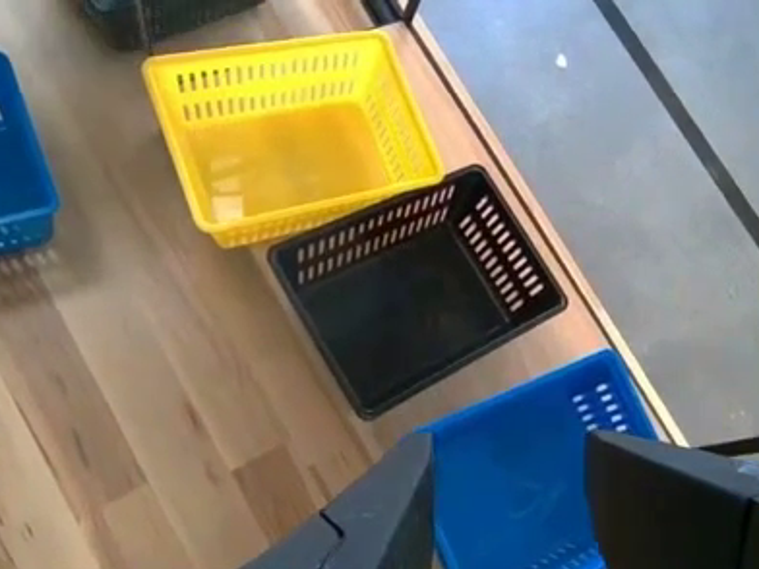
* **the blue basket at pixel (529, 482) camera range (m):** 0.430
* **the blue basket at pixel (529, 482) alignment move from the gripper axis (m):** right by 0.038 and down by 0.180
